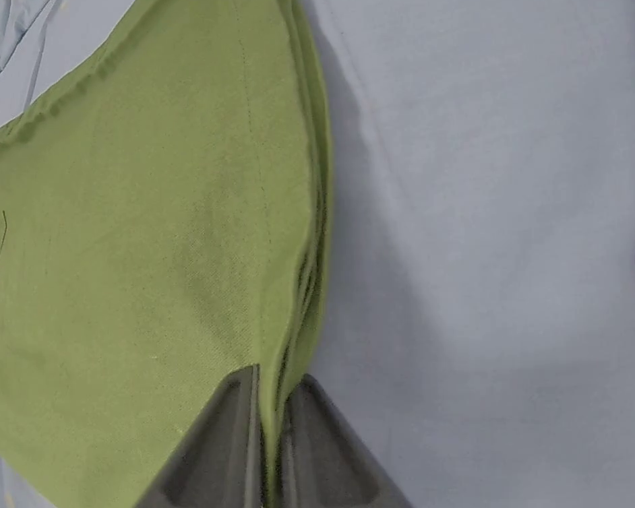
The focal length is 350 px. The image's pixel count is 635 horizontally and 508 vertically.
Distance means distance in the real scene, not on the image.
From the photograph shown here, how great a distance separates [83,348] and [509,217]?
7.11 inches

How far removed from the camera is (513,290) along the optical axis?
0.254ft

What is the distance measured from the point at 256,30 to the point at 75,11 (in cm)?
35.4

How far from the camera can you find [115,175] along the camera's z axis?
0.482 feet

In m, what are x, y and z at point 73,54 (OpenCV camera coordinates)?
(-0.226, -0.183, 0.240)

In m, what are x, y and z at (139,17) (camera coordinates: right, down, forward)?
(-0.092, -0.124, 0.142)

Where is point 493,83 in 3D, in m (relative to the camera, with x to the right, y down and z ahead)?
(0.048, -0.043, 0.081)

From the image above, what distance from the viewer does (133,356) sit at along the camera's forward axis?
0.128 m

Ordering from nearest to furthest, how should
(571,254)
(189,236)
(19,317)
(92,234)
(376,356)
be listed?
(571,254) < (376,356) < (189,236) < (92,234) < (19,317)

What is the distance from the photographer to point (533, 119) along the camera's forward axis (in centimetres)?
7.6

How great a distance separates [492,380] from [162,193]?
12.5 centimetres

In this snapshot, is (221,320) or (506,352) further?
(221,320)

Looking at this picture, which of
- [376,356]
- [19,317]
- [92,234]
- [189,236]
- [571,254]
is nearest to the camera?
[571,254]

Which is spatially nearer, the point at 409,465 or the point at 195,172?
the point at 409,465

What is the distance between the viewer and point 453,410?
0.267ft

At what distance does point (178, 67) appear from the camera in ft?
0.424

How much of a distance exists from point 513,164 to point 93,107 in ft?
0.696

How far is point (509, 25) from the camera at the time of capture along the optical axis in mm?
78

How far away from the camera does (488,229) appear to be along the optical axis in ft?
0.266

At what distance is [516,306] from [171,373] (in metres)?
0.110

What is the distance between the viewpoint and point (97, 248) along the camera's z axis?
14.8 centimetres

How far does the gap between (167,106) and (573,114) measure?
0.145 m
